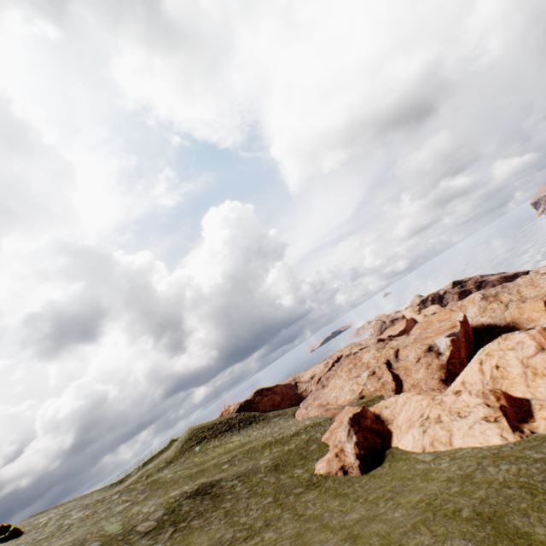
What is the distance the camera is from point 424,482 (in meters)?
15.9

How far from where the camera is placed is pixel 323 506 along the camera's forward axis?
17781 millimetres

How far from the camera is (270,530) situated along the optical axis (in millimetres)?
16562

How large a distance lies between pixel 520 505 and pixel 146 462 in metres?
82.4

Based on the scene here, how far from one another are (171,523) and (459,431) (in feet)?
72.9

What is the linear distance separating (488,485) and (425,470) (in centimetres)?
519

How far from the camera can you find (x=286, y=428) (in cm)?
4272

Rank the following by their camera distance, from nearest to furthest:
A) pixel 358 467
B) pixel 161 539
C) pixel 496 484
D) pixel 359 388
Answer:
pixel 496 484
pixel 161 539
pixel 358 467
pixel 359 388

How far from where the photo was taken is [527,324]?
51.0 meters

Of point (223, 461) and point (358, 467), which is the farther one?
point (223, 461)

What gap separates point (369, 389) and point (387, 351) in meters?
10.9

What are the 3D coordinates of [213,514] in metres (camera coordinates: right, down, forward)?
(-4.42, 17.96, 20.34)

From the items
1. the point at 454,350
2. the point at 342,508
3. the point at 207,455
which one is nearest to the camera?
the point at 342,508

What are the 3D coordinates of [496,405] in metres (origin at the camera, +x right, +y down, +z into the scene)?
(16.14, 9.60, 19.75)

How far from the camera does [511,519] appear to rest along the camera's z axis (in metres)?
10.6

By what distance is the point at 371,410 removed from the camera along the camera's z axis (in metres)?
35.6

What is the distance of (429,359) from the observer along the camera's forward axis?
41250 mm

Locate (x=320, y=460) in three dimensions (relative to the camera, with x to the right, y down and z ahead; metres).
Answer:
(4.50, 17.78, 25.92)

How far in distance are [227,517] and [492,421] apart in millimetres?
19825

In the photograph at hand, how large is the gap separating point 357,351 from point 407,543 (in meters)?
68.5

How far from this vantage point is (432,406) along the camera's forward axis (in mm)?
24703

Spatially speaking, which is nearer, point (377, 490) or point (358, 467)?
point (377, 490)

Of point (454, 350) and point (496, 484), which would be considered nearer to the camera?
point (496, 484)
